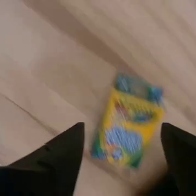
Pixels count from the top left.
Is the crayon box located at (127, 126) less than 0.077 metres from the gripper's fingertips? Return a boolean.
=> False
